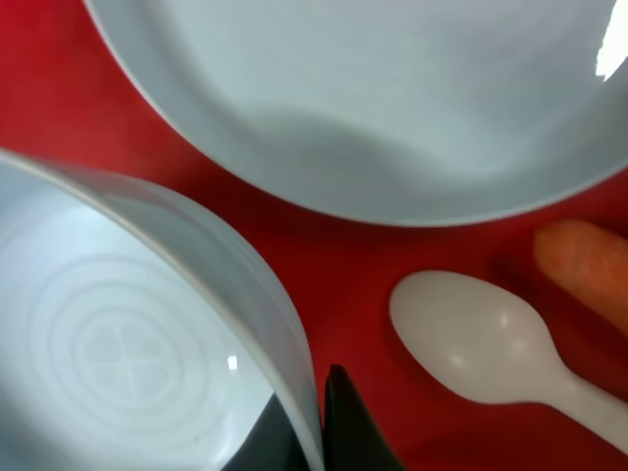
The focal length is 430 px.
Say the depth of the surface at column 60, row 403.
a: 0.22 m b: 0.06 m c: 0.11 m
c: 0.11 m
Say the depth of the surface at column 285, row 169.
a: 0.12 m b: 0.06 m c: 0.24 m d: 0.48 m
a: 0.12 m
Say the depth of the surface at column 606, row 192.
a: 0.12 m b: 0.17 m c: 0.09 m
a: 0.12 m
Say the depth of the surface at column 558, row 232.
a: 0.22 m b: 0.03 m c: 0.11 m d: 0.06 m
c: 0.11 m
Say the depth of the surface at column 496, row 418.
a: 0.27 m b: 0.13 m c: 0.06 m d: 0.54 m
b: 0.13 m
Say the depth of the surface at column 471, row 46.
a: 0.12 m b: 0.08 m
a: 0.12 m
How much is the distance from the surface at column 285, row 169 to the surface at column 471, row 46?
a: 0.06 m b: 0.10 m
a: 0.06 m
